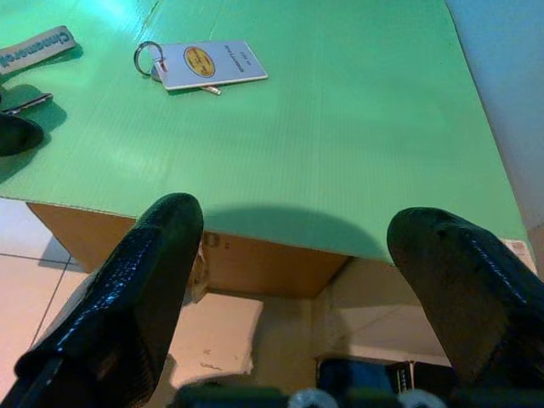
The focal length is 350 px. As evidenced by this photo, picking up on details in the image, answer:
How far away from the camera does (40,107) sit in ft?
0.74

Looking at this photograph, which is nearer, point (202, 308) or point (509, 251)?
point (509, 251)

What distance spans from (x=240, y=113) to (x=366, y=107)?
0.336 ft

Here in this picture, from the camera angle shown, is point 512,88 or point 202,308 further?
point 202,308

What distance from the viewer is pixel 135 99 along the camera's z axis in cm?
24.2

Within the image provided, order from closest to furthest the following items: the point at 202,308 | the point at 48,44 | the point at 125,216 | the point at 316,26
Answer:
1. the point at 125,216
2. the point at 48,44
3. the point at 316,26
4. the point at 202,308

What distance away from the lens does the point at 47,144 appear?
212 millimetres

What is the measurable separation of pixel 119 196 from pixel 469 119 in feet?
0.91

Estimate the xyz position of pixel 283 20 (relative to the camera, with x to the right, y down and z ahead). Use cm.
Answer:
(1.0, -17.1, 32.4)

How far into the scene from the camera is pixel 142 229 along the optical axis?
0.242 feet

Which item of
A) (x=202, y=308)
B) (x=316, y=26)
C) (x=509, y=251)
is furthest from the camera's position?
(x=202, y=308)

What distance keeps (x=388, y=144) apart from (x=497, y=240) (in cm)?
19.3

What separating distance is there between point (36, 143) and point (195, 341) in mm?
574

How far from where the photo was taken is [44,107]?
227 millimetres

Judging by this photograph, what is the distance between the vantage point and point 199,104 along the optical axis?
248 millimetres

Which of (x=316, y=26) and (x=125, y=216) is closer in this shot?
(x=125, y=216)

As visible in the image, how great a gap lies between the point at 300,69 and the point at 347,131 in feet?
0.24

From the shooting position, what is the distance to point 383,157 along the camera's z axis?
0.25 meters

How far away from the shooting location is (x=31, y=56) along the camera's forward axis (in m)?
0.24

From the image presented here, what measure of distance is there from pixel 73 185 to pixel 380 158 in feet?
0.66

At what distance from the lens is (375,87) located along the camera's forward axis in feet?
0.95

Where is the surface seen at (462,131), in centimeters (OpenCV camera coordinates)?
(15.4, -5.6, 27.7)

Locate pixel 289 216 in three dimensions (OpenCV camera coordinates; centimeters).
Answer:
(1.0, 1.0, 20.9)
